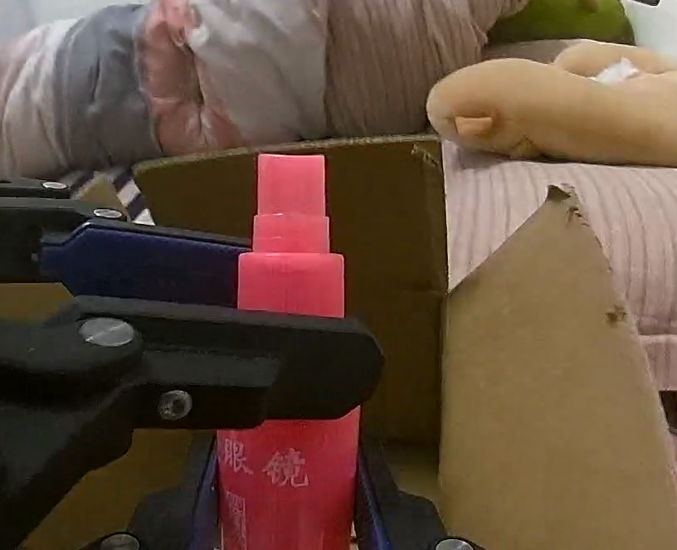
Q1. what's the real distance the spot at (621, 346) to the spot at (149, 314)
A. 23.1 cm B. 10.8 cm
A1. B

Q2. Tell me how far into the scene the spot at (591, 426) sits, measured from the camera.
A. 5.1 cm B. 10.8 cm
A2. B

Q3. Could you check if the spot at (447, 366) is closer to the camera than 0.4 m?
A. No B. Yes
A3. B

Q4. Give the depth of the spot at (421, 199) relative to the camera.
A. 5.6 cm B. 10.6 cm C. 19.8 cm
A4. C

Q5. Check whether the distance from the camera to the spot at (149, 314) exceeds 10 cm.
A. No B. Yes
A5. A

